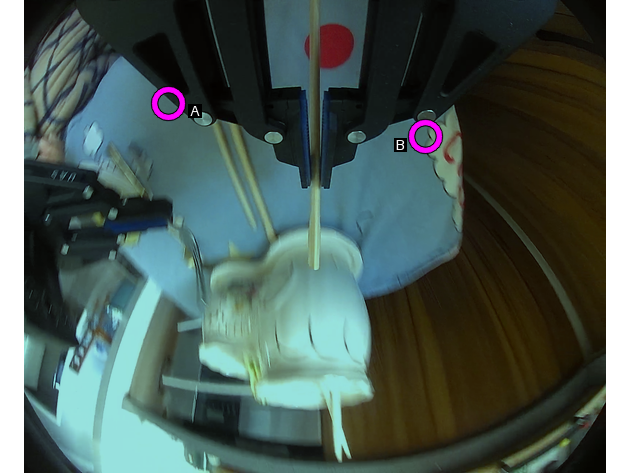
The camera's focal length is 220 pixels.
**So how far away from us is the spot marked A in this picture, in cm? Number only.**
13.5

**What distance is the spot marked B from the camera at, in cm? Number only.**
16.0

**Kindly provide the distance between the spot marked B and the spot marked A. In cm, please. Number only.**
22.1

